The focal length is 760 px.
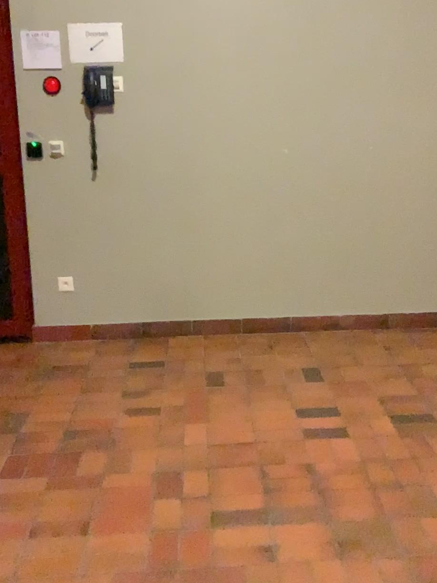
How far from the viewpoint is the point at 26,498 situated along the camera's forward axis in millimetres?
2848

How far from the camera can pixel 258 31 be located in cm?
416

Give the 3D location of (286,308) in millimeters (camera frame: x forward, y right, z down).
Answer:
(4625, 415, 105)

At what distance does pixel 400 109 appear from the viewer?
429 cm

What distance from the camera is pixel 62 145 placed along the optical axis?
4.30 metres

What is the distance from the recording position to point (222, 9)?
13.5ft

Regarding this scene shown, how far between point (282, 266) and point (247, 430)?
4.70 ft

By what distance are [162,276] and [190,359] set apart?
1.94 feet

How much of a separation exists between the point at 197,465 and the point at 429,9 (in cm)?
282

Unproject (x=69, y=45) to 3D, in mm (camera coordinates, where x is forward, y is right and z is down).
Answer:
(4144, -829, -1365)

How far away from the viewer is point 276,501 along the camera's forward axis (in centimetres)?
277

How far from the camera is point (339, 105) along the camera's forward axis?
4.28 m

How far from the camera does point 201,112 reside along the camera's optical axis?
4.28 metres

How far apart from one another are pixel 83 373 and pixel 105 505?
1324mm

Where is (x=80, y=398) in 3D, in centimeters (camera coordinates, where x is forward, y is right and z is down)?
(372, -66, 51)

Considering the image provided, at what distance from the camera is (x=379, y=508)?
8.87 ft

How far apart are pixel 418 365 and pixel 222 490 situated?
5.11 ft
